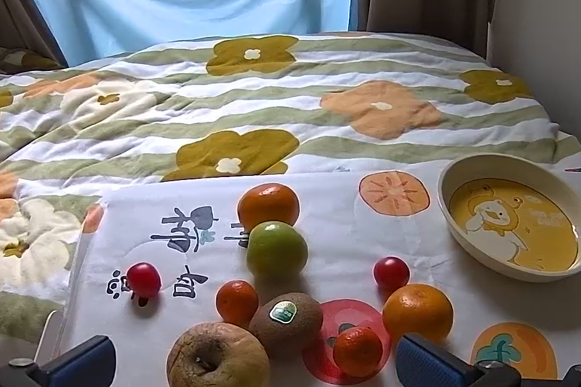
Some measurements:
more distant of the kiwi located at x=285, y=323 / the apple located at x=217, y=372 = kiwi
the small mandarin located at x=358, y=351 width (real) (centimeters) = 4
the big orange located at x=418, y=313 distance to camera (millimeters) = 325
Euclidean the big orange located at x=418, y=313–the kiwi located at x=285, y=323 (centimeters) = 11
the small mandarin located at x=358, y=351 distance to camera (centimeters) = 32
